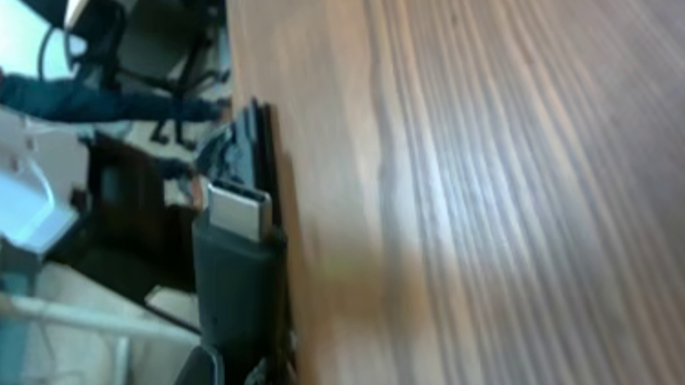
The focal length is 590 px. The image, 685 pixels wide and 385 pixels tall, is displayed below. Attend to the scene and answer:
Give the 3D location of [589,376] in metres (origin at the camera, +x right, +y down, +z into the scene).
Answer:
(0.096, 0.073, 0.260)

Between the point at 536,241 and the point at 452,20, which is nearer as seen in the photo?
the point at 536,241

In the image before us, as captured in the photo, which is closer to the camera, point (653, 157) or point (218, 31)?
point (653, 157)

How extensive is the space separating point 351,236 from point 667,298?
0.603 feet

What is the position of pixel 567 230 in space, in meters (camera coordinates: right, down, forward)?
(0.097, 0.016, 0.283)

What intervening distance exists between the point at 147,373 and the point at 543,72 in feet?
8.26

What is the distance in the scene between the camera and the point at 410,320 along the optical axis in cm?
33.7

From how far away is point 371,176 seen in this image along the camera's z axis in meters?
0.39

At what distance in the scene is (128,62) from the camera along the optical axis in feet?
7.96

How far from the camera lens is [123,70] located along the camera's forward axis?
2436mm

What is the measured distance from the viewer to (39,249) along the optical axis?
320 millimetres

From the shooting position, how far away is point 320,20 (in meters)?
0.49

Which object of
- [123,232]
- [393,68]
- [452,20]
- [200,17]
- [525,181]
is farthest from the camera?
[200,17]

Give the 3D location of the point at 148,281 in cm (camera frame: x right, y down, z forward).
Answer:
(-12.1, 5.6, 36.0)

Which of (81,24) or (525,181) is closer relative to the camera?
(525,181)

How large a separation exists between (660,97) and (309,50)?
11.13 inches

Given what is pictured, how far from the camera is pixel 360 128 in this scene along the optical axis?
41.1 centimetres

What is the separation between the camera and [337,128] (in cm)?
43.2

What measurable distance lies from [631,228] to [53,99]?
7.431 ft

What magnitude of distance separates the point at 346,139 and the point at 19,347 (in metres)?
2.78

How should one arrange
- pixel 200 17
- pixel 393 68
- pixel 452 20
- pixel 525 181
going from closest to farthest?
1. pixel 525 181
2. pixel 452 20
3. pixel 393 68
4. pixel 200 17

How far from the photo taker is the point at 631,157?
0.27 m

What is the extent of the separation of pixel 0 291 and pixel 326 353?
1.34 metres
